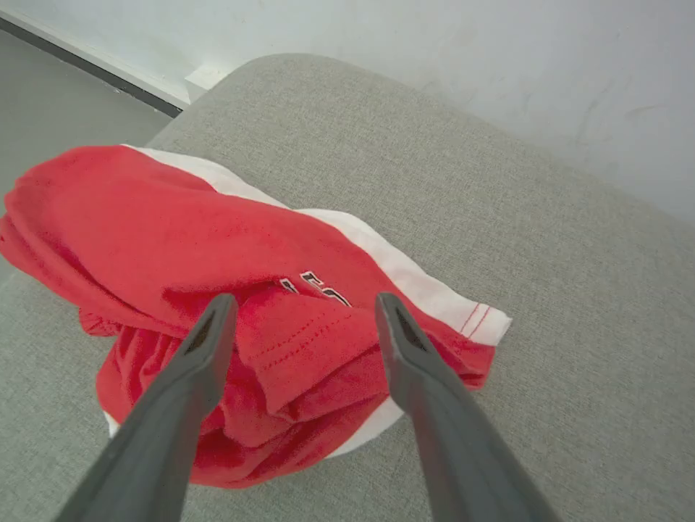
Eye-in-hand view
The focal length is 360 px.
[request] What's the camera's distance to the spot at pixel (x=434, y=283) in centimetres?
[reply] 20.2 centimetres
[request] Depth estimate for the spot at pixel (x=92, y=302), please. Give it in centimetres.
[reply] 14.6 centimetres
[request] From the camera, how far is the spot at pixel (x=376, y=131) in centimetres?
[reply] 28.2 centimetres
[request] Depth estimate for the spot at pixel (x=172, y=170), please. Give it in centimetres.
[reply] 19.4 centimetres
[request] Depth reading at the spot at pixel (x=138, y=267) in centimetres?
[reply] 14.8 centimetres
